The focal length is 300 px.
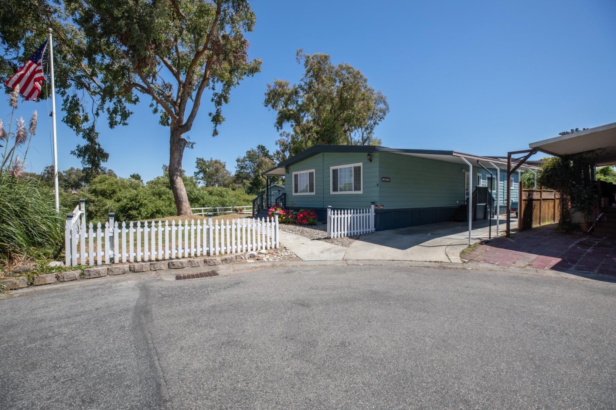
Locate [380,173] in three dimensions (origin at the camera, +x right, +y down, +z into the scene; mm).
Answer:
(2772, -1201, 11398)

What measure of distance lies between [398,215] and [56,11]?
1790 centimetres

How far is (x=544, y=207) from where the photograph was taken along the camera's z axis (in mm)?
12453

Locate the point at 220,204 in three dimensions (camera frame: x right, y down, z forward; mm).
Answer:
(-8268, -81, 28016)

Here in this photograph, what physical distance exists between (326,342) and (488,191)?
15.2 metres

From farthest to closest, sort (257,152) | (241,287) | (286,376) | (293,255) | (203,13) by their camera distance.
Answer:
1. (257,152)
2. (203,13)
3. (293,255)
4. (241,287)
5. (286,376)

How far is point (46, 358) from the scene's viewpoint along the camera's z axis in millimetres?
2854

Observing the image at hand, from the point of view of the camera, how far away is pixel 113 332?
11.1 ft

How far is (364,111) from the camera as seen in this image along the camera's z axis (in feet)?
89.0

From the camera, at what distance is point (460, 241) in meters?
9.10

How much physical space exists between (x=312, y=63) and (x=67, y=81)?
17.6 m

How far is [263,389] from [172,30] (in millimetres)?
15767

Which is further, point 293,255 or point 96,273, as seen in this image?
point 293,255

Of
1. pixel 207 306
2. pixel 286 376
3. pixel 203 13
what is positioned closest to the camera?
pixel 286 376

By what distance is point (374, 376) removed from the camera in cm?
252

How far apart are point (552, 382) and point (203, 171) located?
2298 inches

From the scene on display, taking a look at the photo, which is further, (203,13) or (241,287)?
(203,13)

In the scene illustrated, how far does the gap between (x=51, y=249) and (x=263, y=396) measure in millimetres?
6212

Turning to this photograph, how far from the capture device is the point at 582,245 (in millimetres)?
8227

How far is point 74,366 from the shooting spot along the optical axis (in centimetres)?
271

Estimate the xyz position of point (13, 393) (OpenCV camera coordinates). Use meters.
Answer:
(-2.33, 1.49, 2.34)

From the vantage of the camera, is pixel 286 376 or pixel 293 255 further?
pixel 293 255

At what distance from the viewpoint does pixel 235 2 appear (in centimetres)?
1372
